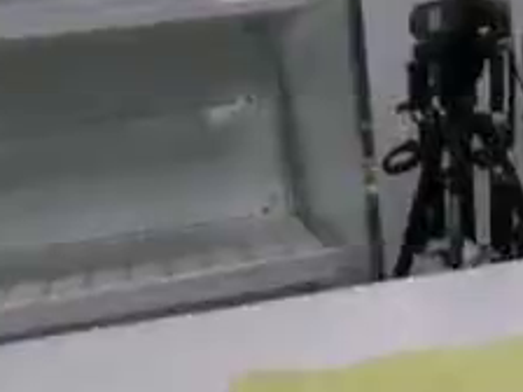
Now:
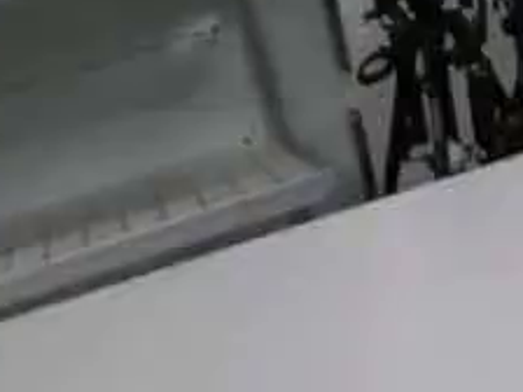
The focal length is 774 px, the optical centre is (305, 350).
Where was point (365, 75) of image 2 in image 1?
[389, 165]
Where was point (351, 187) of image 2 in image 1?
[361, 269]
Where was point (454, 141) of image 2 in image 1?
[470, 239]
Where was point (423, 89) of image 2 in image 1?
[446, 185]
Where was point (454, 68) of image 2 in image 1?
[478, 169]
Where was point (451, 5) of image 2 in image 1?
[483, 109]
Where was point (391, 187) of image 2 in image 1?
[402, 273]
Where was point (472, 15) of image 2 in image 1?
[502, 121]
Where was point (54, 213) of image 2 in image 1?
[64, 253]
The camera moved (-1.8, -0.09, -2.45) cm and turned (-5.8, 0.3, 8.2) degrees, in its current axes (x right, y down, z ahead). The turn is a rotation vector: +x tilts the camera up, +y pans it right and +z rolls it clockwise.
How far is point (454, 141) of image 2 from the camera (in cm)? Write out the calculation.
In image 1: (470, 239)
Lens distortion: small
With the camera's turn undone = (470, 239) rotated by (5.8, -0.3, -8.2) degrees = (446, 135)
Disparity in x = 446 − 454 = -8 px, too small to triangulate
Depth by eye ≈ 125.0 cm
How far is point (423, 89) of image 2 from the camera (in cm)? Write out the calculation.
In image 1: (446, 185)
Lens distortion: small
With the camera's turn undone = (446, 185) rotated by (5.8, -0.3, -8.2) degrees = (414, 83)
Disparity in x = 414 − 423 = -9 px, too small to triangulate
Depth by eye ≈ 127.9 cm
